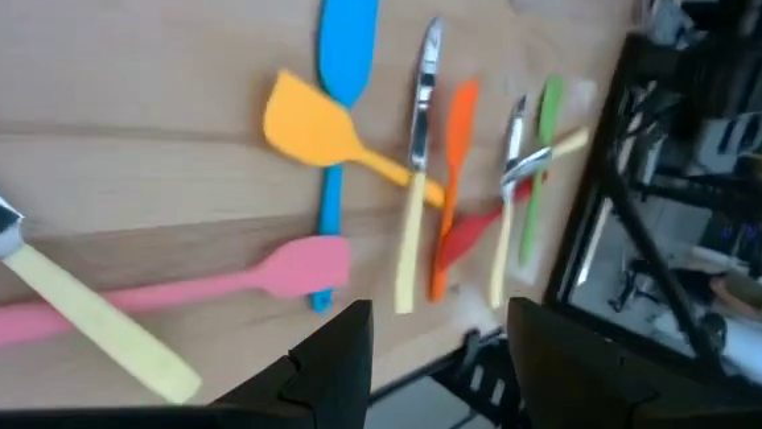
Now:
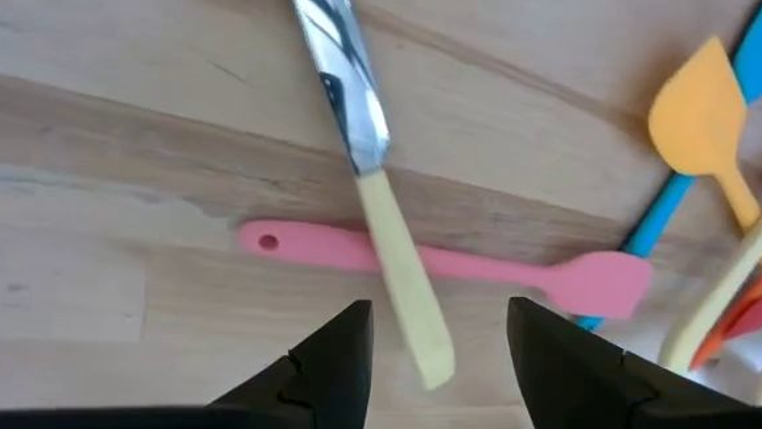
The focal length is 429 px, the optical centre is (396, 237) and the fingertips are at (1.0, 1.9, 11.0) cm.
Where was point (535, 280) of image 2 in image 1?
[251, 282]
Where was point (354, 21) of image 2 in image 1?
out of view
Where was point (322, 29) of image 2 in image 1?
out of view
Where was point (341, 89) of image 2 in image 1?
out of view
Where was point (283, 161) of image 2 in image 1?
out of view
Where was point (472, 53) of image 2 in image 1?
[80, 129]
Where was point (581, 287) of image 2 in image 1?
[293, 273]
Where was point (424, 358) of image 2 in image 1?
[158, 380]
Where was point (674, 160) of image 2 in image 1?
[309, 159]
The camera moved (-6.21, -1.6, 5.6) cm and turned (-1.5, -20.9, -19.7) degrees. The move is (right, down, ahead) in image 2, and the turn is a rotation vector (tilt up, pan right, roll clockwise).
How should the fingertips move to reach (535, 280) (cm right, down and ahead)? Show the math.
Same point in image 1: (251, 282)
Lens distortion: small
Corrected for the turn = (251, 282) rotated by (1.5, 20.9, 19.7) degrees = (406, 246)
Disparity in x = 406 - 535 = -129 px
Pixels from centre = 406 - 396 = 10 px
Depth = (focal length * move right - pixels from centre * move ahead) / disparity = (429 * (-6.21) - 10 * 5.6) / (-129) = (-2664.09 - 56) / (-129) = -2720.09 / (-129) = 21.1 cm
Right of the camera = (x - centre x) * depth / focal length = (535 - 396) * 21.1 / 429 = 6.8 cm
Down from the camera = (y - centre y) * depth / focal length = (280 - 237) * 21.1 / 429 = 2.1 cm
From the fingertips = (right, down, depth) - fingertips = (6.8, 2.1, 21.1) - (1.0, 1.9, 11.0) = (5.8, 0.2, 10.1) cm
If I closed now, would that point be between the fingertips? no
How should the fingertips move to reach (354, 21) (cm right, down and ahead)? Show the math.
Same point in image 1: out of view, so can't triangulate
Depth ≈ 12.0 cm
Right of the camera = (x - centre x) * depth / focal length = (354 - 396) * 12.0 / 429 = -1.2 cm
Down from the camera = (y - centre y) * depth / focal length = (21 - 237) * 12.0 / 429 = -6.0 cm
From the fingertips = (right, down, depth) - fingertips = (-1.2, -6.0, 12.0) - (1.0, 1.9, 11.0) = (-2.2, -7.9, 1.0) cm
If I closed now, would that point be between the fingertips? no
